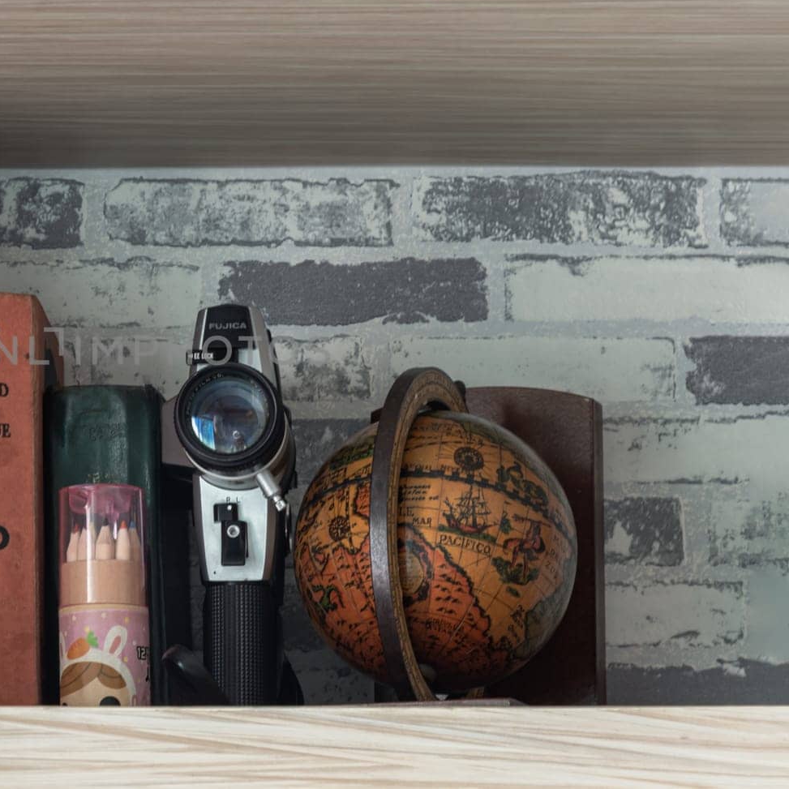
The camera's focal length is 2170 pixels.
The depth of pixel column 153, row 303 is 120.1 centimeters.
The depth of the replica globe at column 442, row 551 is 95.1 centimeters.
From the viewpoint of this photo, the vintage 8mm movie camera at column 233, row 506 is 103.7 centimeters away.
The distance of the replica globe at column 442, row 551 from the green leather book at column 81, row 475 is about 19.1 centimeters.
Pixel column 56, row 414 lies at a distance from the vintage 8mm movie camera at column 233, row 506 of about 9.8 centimeters.
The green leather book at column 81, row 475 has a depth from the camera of 105.1 centimeters.
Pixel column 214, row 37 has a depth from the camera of 101.0 centimeters.
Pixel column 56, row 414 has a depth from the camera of 106.1 centimeters.
